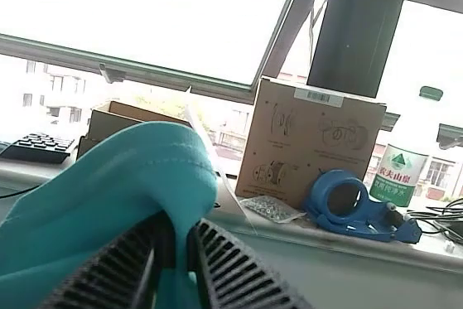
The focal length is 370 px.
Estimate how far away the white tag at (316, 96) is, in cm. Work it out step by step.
Actual size ≈ 6.8 cm
Edges: (295, 92), (342, 102)
Size in the image = √((342 − 295)² + (102 − 92)²) = 48 px
Distance = focal length × actual size / size in the image = 370 × 6.8 / 48 = 52.4 cm
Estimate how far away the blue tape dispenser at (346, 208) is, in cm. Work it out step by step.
Actual size ≈ 13.8 cm
Edges: (314, 184), (391, 241)
Size in the image = √((391 − 314)² + (241 − 184)²) = 96 px
Distance = focal length × actual size / size in the image = 370 × 13.8 / 96 = 53.2 cm
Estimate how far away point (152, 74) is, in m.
0.825
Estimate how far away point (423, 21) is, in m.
0.651
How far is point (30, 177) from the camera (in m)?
0.519
